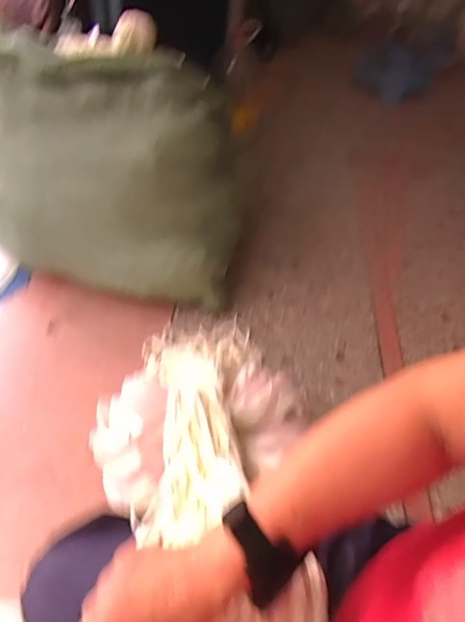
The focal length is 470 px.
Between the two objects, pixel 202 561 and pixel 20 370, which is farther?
pixel 20 370

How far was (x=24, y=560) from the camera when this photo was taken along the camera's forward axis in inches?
31.63

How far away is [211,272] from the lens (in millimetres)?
1192

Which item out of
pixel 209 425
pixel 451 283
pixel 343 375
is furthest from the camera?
pixel 451 283

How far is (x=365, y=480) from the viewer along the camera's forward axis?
328 mm

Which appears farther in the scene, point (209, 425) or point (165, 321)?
point (165, 321)

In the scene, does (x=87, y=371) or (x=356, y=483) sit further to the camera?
(x=87, y=371)

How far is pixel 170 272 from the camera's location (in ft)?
3.823

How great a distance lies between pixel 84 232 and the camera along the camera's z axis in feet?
3.462

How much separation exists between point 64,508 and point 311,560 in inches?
23.80

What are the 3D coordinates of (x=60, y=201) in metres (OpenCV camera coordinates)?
(-0.375, -0.238, 1.013)

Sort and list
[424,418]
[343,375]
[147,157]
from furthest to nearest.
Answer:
1. [343,375]
2. [147,157]
3. [424,418]

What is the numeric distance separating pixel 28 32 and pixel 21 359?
27.56 inches

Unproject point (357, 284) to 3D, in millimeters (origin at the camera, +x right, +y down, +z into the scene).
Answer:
(373, -80, 1424)

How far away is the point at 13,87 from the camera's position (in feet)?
3.129

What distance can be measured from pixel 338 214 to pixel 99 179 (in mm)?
948

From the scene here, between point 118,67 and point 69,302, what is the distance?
552mm

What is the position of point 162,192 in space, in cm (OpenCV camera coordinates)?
(-16.2, -27.6, 108.3)

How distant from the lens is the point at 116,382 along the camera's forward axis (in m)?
1.110

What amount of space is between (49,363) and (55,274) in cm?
22.8

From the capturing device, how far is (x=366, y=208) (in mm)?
1699

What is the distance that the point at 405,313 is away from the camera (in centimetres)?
137.3

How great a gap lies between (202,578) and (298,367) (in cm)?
85.1
